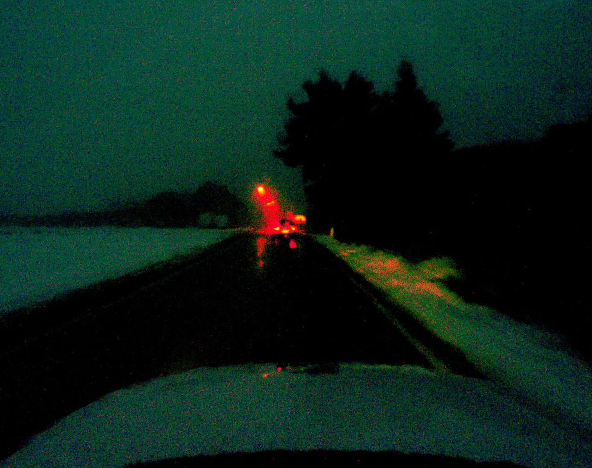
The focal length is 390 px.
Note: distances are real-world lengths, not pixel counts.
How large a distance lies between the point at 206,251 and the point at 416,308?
12.5m

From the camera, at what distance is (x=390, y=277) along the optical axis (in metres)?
9.52

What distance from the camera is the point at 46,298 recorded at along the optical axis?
24.2 feet

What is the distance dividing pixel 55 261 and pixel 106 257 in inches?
90.1

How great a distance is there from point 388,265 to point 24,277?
10.1m

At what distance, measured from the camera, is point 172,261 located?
13643mm

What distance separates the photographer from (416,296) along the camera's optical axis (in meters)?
7.65

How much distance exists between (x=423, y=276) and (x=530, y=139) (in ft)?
12.9

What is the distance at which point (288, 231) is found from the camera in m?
30.2

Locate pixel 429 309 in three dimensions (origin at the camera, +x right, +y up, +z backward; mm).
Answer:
(2270, -1218, -6441)

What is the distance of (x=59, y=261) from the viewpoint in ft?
44.0

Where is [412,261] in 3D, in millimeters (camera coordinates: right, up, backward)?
(3349, -752, -10845)

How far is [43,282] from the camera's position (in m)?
10.2

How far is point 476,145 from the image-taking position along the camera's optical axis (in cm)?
919

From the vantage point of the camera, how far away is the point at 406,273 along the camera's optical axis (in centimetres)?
994

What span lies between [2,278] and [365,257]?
1072 centimetres

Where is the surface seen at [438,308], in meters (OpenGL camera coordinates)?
(2.51, -1.24, -6.67)

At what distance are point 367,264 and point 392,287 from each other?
3639 mm
